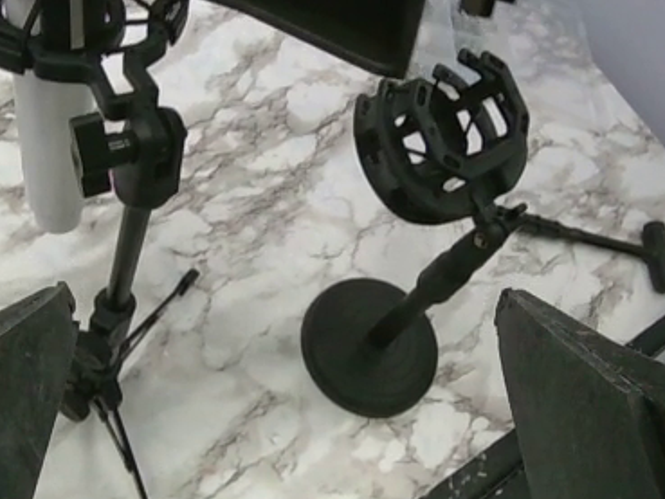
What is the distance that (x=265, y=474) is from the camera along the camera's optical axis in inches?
18.92

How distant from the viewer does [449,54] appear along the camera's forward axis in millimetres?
693

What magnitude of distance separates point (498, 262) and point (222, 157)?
0.263 meters

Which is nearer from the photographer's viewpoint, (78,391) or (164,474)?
(78,391)

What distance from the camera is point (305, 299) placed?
553 mm

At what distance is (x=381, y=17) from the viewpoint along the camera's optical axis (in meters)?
0.181

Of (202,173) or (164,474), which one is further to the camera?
(202,173)

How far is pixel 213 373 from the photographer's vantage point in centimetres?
49.9

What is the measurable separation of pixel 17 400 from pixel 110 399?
0.303m

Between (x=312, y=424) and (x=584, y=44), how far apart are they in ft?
1.981

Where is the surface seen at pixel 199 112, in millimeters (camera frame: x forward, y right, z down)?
(600, -115, -118)

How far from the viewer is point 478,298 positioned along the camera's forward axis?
0.614m

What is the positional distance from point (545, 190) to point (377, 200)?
19.3 centimetres

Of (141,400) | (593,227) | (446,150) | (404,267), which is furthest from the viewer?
(593,227)

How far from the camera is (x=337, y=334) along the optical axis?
1.748ft

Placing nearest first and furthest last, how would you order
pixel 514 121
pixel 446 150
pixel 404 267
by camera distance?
pixel 446 150 < pixel 514 121 < pixel 404 267

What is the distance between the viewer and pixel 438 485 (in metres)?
0.523

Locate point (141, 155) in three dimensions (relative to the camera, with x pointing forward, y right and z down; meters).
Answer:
(0.219, -0.060, -0.029)

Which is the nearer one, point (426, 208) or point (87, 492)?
point (426, 208)

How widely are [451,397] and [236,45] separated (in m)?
0.368

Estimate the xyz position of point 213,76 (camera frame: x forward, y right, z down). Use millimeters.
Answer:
(625, -107, -156)

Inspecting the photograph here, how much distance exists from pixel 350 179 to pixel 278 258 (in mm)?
111

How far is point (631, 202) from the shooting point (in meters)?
0.747
